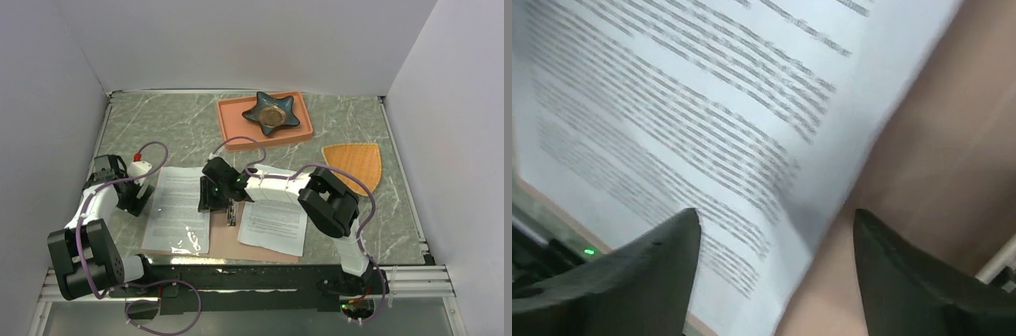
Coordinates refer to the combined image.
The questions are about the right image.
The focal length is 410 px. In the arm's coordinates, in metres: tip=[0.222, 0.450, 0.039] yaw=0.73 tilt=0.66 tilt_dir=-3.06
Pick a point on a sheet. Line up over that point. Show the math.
Sheet: pixel (688, 75)
Spot straight below the gripper: (802, 196)
Error right in the picture ≈ -0.051 m
Error up in the picture ≈ 0.040 m
Picture right, in the arm's axes = (cos(yaw), sin(yaw)) = (cos(0.73), sin(0.73)) = (0.745, 0.667)
Picture up, in the arm's axes = (-sin(yaw), cos(yaw)) = (-0.667, 0.745)
Move = error right × picture right + error up × picture up = -0.051 × (0.745, 0.667) + 0.040 × (-0.667, 0.745) = (-0.065, -0.004) m
Target = tip + move = (0.222, 0.450) + (-0.065, -0.004) = (0.157, 0.446) m
Distance to move = √((-0.065)² + (-0.004)²) = 0.065 m
Already lined up (within 0.02 m)? 0.065 ≥ 0.02, so no
